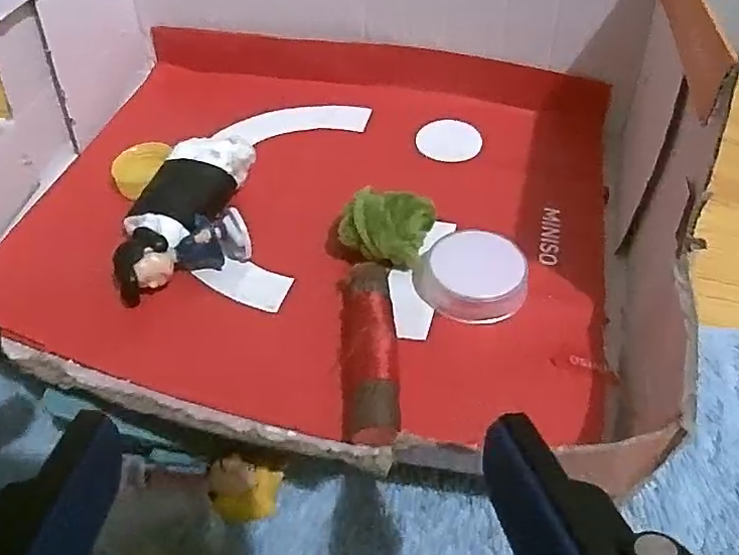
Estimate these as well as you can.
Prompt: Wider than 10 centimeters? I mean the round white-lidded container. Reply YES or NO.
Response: NO

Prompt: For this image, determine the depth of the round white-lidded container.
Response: about 21.7 centimeters

